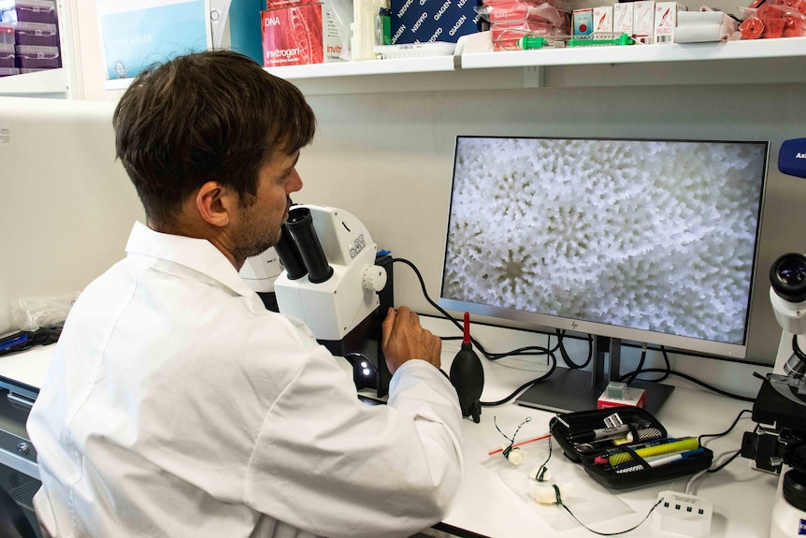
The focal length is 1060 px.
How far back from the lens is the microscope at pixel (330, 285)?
1.64 m from the camera.
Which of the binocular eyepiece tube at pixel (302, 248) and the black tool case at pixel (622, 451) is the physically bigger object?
the black tool case
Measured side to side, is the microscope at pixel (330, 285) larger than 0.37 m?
no
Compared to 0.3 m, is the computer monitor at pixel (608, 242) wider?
yes
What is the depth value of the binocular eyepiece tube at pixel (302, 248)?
Close to 1.61 m.
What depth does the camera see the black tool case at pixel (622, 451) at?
Maybe 1.47 m.
